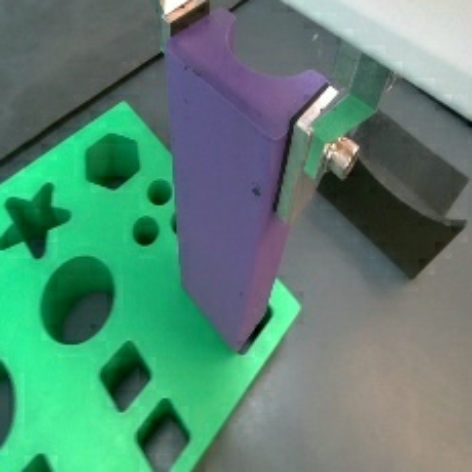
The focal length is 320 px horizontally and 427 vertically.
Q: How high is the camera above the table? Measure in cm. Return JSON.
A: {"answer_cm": 27.4}
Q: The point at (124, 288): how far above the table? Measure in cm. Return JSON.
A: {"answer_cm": 4.9}
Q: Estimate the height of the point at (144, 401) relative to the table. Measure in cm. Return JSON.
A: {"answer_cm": 4.9}
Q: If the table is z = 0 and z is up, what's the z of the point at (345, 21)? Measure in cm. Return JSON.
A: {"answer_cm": 23.8}
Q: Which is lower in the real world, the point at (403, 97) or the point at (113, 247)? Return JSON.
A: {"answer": "point at (403, 97)"}
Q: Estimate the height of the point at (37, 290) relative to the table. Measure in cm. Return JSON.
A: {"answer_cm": 4.9}
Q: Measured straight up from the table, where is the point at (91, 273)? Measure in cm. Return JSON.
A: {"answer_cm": 2.8}
